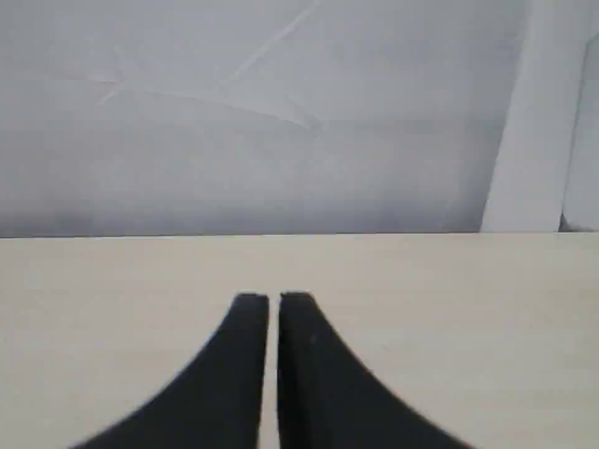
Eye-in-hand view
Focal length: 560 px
Q: Is it more than 88 cm from the camera to the grey wall at 176,113? Format: JSON
A: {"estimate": false}
Q: Is it more than 96 cm from the camera to the spot at 204,242? Format: JSON
A: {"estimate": false}
Q: Is it more than 120 cm from the camera to the spot at 554,48? Format: JSON
A: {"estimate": false}
Q: Is it more than 200 cm from the camera to the spot at 506,192? Format: JSON
A: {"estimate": false}
Q: Is it more than 30 cm from the camera to the spot at 19,212? Format: JSON
A: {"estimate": true}
